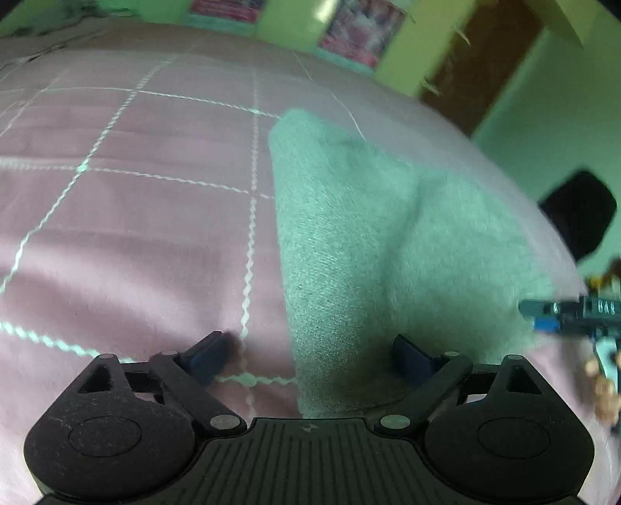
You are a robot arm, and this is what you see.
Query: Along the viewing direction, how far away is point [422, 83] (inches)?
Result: roughly 59 in
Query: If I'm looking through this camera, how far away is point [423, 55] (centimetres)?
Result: roughly 132 cm
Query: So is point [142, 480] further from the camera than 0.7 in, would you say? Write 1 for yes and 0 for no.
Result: 1
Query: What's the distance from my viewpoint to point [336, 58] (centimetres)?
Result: roughly 131 cm
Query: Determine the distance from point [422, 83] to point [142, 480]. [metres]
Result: roughly 2.04 m
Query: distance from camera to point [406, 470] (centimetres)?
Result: roughly 5 cm
